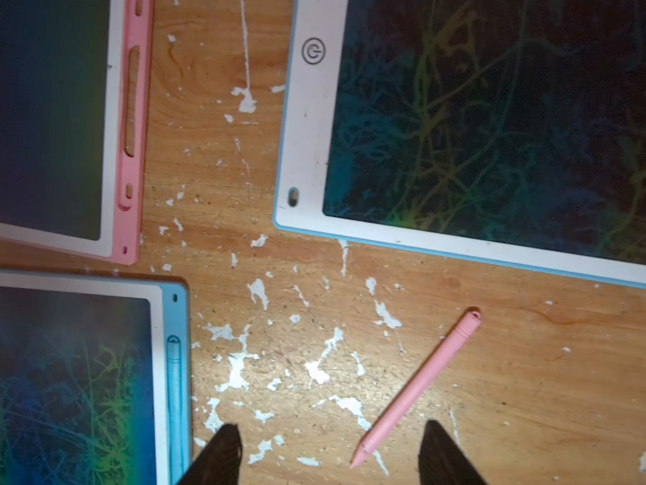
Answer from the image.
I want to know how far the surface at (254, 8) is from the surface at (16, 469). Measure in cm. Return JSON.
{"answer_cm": 34.8}

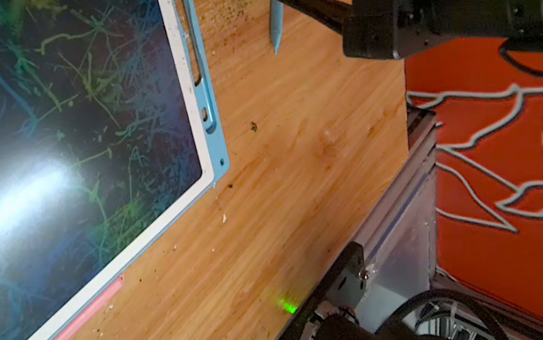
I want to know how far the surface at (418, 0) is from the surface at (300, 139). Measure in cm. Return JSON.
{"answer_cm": 15.6}

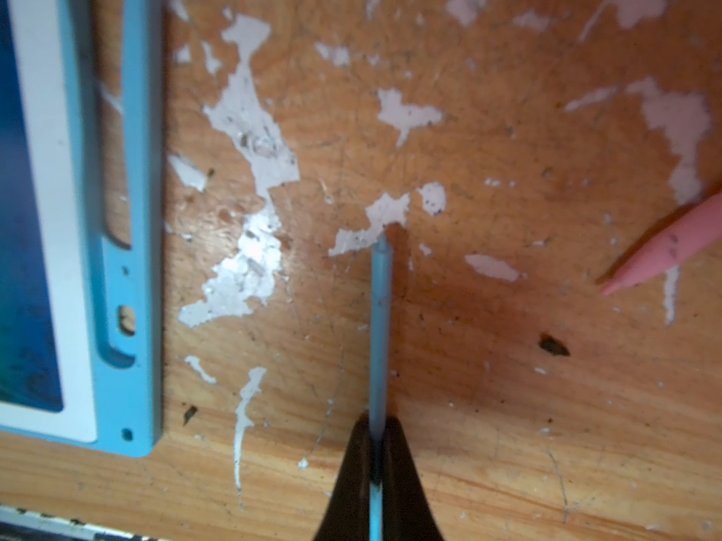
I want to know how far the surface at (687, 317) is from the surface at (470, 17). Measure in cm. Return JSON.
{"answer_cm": 8.7}

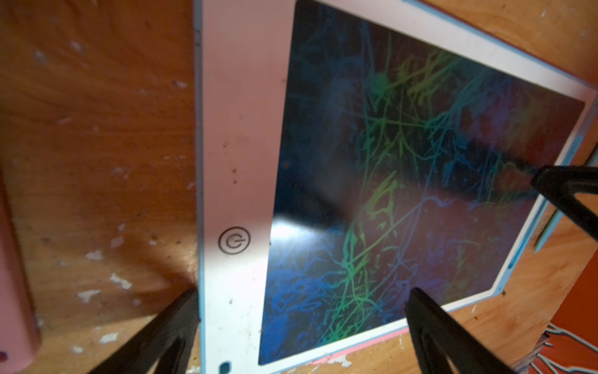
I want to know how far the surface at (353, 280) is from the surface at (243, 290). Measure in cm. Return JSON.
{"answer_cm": 6.6}

